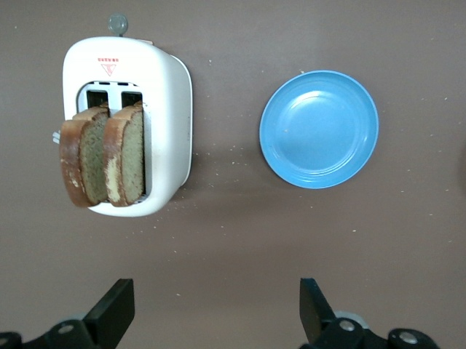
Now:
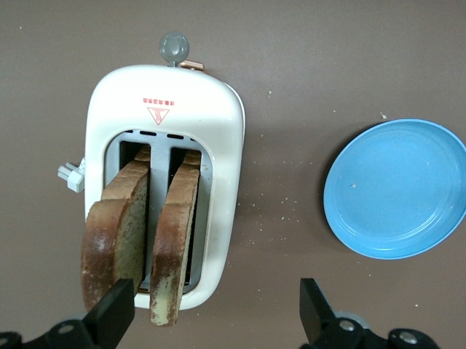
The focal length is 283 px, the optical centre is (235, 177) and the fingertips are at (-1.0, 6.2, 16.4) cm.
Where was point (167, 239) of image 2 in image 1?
[110, 135]
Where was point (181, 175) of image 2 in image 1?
[127, 108]
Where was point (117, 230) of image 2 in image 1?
[81, 135]
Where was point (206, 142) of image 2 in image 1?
[143, 85]
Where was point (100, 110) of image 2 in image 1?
[71, 70]
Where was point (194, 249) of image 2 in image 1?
[146, 166]
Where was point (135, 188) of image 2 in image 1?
[96, 116]
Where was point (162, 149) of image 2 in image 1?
[115, 94]
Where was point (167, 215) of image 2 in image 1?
[111, 122]
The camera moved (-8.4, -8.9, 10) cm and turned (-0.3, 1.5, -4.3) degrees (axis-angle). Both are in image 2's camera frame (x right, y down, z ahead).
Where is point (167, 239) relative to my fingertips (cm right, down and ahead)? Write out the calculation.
In image 1: (110, 135)
Lens distortion: small
Corrected for the turn = (110, 135) rotated by (0.3, -1.5, 4.3) degrees = (105, 123)
Parallax in y = 123 - 239 = -116 px
Pixels from centre = 123 - 177 = -54 px
Depth = (focal length * move down - pixels from centre * move ahead) / parallax = (283 * (-8.9) - (-54) * 10) / (-116) = (-2518.7 - (-540)) / (-116) = -1978.7 / (-116) = 17.1 cm
Right of the camera = (x - centre x) * depth / focal length = (167 - 235) * 17.1 / 283 = -4.1 cm
Down from the camera = (y - centre y) * depth / focal length = (239 - 177) * 17.1 / 283 = 3.7 cm
From the fingertips = (right, down, depth) - fingertips = (-4.1, 3.7, 17.1) - (-1.0, 6.2, 16.4) = (-3.1, -2.5, 0.7) cm
Would closing now pinch that exact spot? no
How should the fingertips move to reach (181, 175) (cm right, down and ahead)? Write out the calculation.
In image 1: (127, 108)
Lens distortion: small
Corrected for the turn = (127, 108) rotated by (0.3, -1.5, 4.3) degrees = (124, 97)
Parallax in y = 97 - 175 = -78 px
Pixels from centre = 97 - 177 = -80 px
Depth = (focal length * move down - pixels from centre * move ahead) / parallax = (283 * (-8.9) - (-80) * 10) / (-78) = (-2518.7 - (-800)) / (-78) = -1718.7 / (-78) = 22.0 cm
Right of the camera = (x - centre x) * depth / focal length = (181 - 235) * 22.0 / 283 = -4.2 cm
Down from the camera = (y - centre y) * depth / focal length = (175 - 177) * 22.0 / 283 = -0.2 cm
From the fingertips = (right, down, depth) - fingertips = (-4.2, -0.2, 22.0) - (-1.0, 6.2, 16.4) = (-3.2, -6.4, 5.6) cm
Would closing now pinch that exact spot? no
